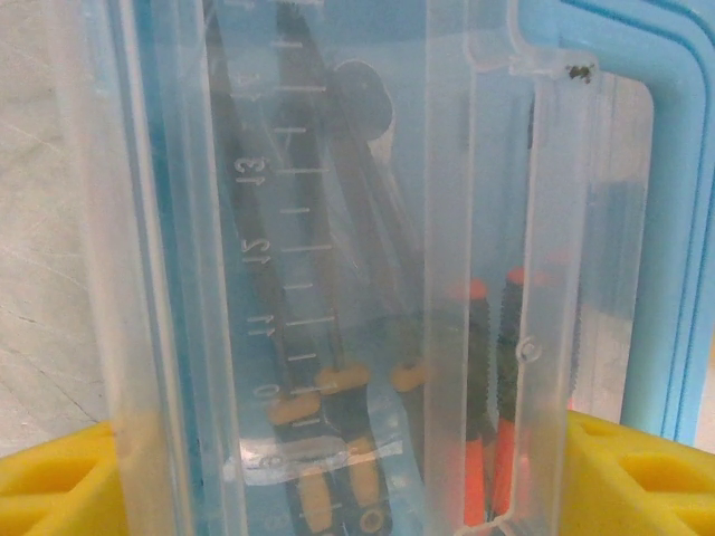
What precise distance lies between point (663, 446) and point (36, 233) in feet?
0.579

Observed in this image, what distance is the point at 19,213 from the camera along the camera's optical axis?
14.1cm

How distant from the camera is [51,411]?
156 mm

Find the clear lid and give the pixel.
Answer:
(336, 223)

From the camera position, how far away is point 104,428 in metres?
0.080

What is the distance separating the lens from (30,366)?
15.1 centimetres

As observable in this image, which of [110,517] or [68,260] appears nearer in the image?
[110,517]

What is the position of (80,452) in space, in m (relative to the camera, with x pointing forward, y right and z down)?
(0.071, -0.044, 0.030)

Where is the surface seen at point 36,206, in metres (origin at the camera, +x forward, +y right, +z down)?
(0.142, -0.103, -0.021)

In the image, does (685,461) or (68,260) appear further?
(68,260)

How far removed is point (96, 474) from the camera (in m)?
0.065

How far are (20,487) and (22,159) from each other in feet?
0.370

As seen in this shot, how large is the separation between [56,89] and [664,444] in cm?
18.1

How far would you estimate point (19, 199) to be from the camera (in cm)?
14.0

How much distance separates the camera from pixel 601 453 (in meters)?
0.070

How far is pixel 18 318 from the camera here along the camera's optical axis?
0.146 meters

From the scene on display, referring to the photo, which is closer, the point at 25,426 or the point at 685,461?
the point at 685,461
